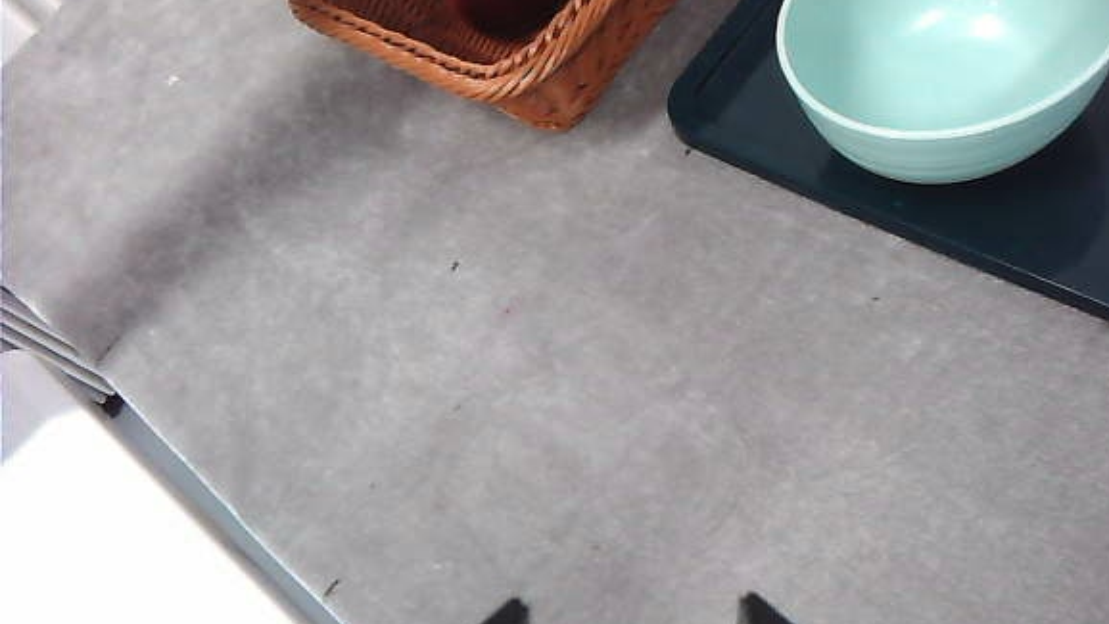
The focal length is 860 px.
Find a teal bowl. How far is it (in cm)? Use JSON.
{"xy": [941, 70], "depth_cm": 36.3}
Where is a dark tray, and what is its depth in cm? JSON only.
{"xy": [1106, 223], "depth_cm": 31.3}
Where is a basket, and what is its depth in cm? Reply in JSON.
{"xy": [547, 75], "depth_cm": 36.3}
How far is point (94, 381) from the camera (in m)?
0.475
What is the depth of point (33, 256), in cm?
53.7
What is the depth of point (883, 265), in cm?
34.0
